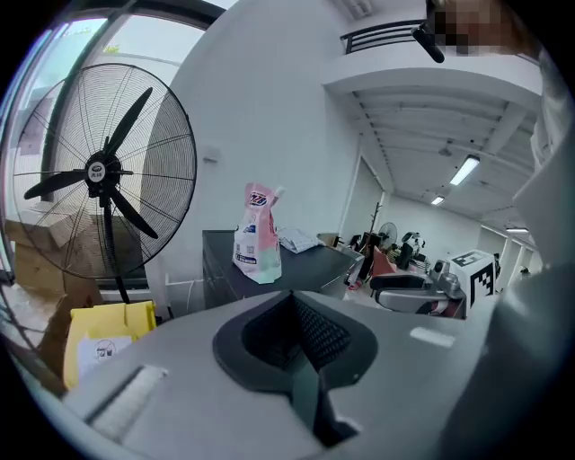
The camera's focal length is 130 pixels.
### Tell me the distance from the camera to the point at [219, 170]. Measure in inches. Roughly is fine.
About 30 in

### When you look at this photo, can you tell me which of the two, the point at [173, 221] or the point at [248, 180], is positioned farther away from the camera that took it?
The point at [248, 180]

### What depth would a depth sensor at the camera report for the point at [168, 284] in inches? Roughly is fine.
About 22 in

